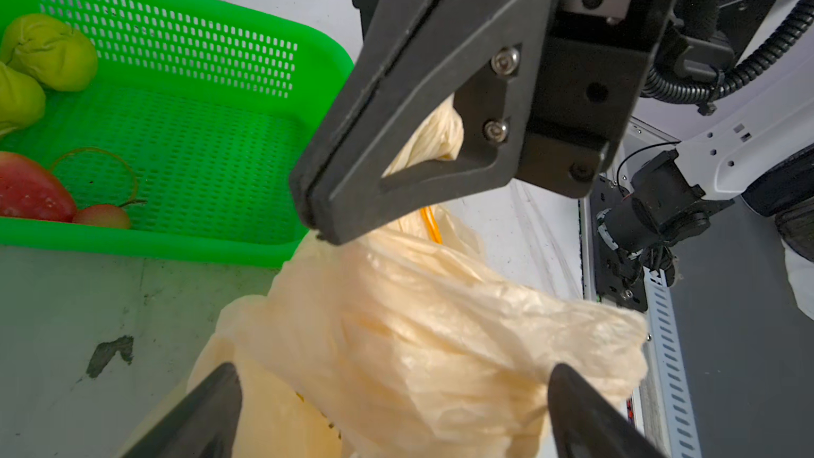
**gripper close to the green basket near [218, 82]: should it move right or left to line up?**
left

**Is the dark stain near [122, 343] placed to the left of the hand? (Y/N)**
Y

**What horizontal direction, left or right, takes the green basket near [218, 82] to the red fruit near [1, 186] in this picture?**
left

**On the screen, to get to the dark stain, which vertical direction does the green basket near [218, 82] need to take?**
down

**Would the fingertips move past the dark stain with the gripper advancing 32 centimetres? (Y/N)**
Y

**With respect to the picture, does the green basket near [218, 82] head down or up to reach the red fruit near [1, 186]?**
down

